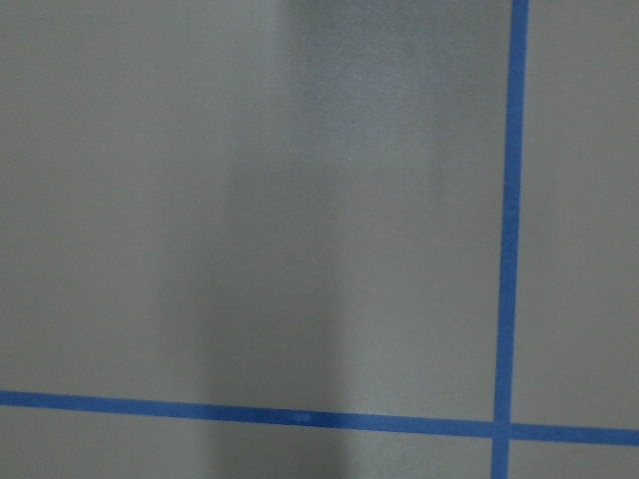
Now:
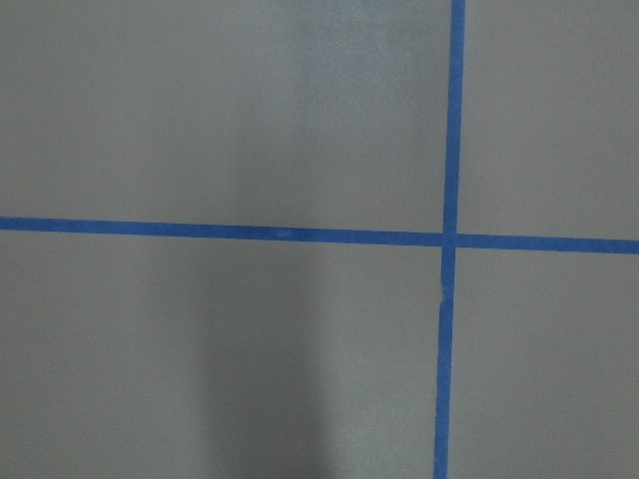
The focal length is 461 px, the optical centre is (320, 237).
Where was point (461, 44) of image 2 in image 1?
[516, 194]
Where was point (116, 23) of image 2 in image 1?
[106, 166]
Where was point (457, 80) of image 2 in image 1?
[511, 237]
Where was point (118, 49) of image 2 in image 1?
[109, 197]
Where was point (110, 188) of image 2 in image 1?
[103, 359]
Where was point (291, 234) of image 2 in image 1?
[312, 418]
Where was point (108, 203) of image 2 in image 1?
[101, 376]
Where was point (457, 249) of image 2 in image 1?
[511, 442]
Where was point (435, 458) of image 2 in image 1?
out of view
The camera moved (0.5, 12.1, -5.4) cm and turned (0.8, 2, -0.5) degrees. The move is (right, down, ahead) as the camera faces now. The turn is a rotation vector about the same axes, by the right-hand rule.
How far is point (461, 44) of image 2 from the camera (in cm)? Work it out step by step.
Match in image 1: (516, 194)
Lens distortion: small
Without the rotation = (516, 194) rotated by (-0.8, -2, 0.5) degrees = (497, 203)
Disparity in y = 203 - 44 = 159 px
Pixels from centre = 203 - 237 = -34 px
Depth = (focal length × move down - pixels from centre × move ahead) / disparity = (461 × 12.1 - (-34) × (-5.4)) / 159 = (5578.1 - 183.6) / 159 = 5394.5 / 159 = 33.9 cm
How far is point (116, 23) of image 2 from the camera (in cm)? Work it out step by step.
Match in image 1: (106, 166)
Lens distortion: small
Without the rotation = (106, 166) rotated by (-0.8, -2, 0.5) degrees = (87, 169)
Disparity in y = 169 - 23 = 146 px
Pixels from centre = 169 - 237 = -68 px
Depth = (focal length × move down - pixels from centre × move ahead) / disparity = (461 × 12.1 - (-68) × (-5.4)) / 146 = (5578.1 - 367.2) / 146 = 5210.9 / 146 = 35.7 cm
